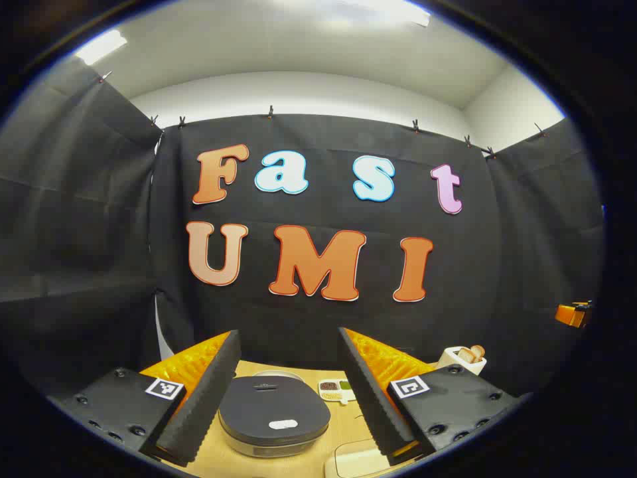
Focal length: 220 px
Of the spot at 303,370 and the spot at 169,197, the one farther from the camera is the spot at 169,197.
The segment joining the spot at 194,324 and the spot at 224,239 has a length of 56.9 centimetres.
As the crow flies, the spot at 176,337 to the spot at 303,370 is 73.2 centimetres.
The spot at 284,287 lies at roughly 83.1 centimetres from the camera.
In this image, the depth of the spot at 224,239 is roughly 87.5 centimetres.
The segment joining the spot at 169,197 and the spot at 389,191 has a length of 109.4 centimetres.
The distance from the camera to the spot at 176,337 comes out to 86.2 centimetres.
